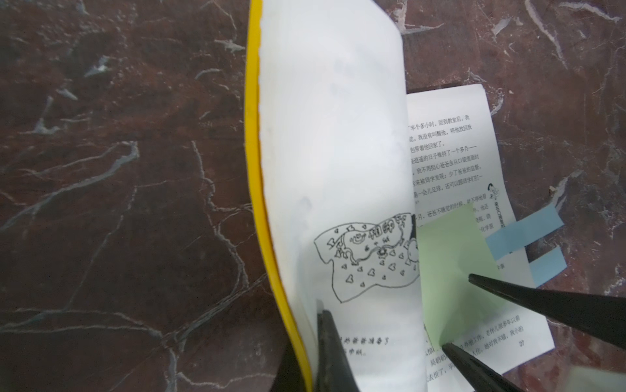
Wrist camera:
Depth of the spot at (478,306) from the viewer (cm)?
16.5 cm.
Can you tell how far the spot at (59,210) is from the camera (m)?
0.120 m.
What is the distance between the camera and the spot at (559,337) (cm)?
20.6 cm.
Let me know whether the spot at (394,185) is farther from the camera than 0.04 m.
Yes.
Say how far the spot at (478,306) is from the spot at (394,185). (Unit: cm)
13.2 cm.
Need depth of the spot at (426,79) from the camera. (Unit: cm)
19.4 cm.
